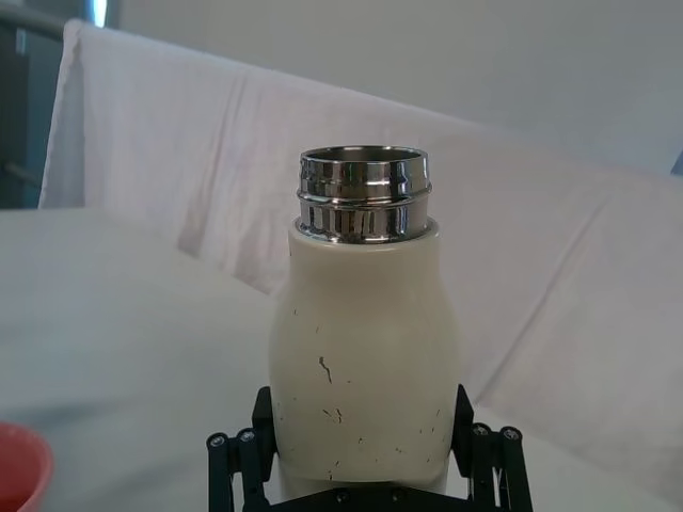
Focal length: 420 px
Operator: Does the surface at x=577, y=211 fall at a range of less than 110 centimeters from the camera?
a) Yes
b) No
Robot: a
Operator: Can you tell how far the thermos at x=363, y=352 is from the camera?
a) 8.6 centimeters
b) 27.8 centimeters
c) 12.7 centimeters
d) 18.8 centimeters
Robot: c
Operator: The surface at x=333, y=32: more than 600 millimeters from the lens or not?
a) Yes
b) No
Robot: a
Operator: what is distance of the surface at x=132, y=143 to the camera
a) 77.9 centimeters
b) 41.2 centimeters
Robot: a
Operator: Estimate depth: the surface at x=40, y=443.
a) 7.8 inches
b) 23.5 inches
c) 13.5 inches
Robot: a
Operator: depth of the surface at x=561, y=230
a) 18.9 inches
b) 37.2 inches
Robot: a
